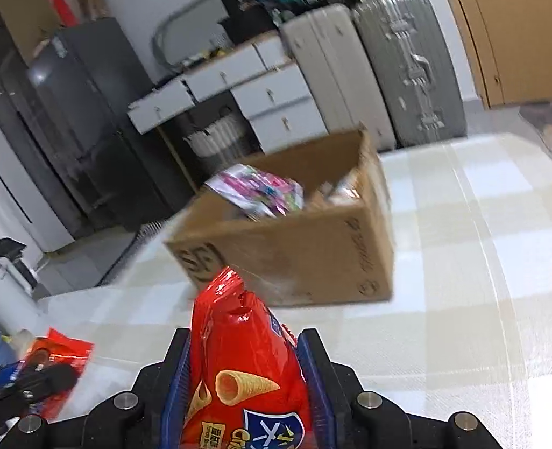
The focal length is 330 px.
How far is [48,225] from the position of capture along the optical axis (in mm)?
2832

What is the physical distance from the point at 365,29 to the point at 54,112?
2168 millimetres

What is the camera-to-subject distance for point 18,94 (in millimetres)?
1964

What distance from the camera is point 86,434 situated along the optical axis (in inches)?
2.09

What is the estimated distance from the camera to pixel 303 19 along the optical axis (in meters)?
1.34

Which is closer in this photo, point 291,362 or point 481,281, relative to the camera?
point 291,362

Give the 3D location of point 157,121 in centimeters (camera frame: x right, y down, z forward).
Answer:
(-70.2, -63.8, 185.9)

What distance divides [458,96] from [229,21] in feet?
3.90

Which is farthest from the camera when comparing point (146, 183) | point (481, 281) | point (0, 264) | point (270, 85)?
point (146, 183)

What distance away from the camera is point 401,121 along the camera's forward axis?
4.971 ft

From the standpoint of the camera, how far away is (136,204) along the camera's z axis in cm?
232.0

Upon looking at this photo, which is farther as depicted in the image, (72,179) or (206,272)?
(72,179)

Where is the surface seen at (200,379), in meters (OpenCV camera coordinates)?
(-0.022, 0.047, 0.091)

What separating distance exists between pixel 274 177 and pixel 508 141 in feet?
1.26

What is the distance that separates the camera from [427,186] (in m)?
0.41

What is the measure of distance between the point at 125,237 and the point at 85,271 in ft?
1.39

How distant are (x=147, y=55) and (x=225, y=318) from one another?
2.59 m

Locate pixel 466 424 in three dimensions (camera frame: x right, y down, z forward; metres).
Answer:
(0.049, 0.047, 0.060)

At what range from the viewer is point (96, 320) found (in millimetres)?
474

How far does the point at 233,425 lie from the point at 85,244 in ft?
10.75

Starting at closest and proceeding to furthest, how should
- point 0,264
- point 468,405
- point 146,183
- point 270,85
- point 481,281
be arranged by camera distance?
point 468,405
point 481,281
point 0,264
point 270,85
point 146,183

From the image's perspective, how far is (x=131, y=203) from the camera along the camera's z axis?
2333 millimetres

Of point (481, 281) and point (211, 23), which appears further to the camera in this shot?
point (211, 23)
